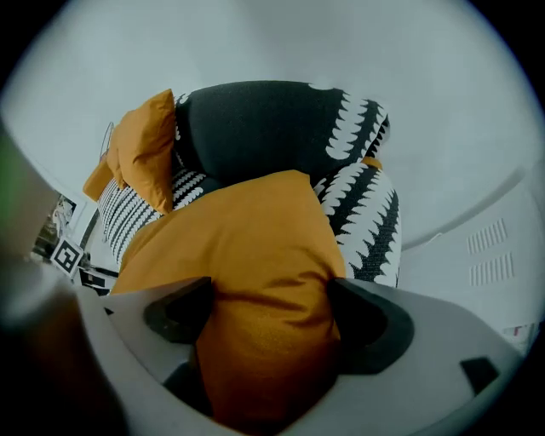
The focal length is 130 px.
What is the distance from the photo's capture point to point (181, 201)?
39.7 cm

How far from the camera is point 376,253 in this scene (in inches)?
4.79

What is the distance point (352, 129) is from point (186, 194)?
518 millimetres

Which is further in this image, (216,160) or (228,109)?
(216,160)

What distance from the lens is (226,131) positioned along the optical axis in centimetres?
26.9

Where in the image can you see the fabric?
(256,282)

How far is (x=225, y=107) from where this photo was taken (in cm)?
23.4

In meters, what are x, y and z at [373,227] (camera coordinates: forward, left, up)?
(0.137, -0.129, -0.017)

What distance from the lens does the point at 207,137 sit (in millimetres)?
306

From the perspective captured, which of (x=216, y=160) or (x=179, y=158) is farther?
(x=179, y=158)

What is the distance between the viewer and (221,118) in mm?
252

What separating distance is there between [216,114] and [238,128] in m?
0.077

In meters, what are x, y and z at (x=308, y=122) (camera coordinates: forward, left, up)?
(0.195, -0.065, 0.164)

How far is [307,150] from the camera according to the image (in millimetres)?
228

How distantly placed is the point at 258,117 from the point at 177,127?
13.02 inches

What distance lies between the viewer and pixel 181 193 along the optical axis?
1.369 ft

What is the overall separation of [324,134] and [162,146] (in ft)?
1.447
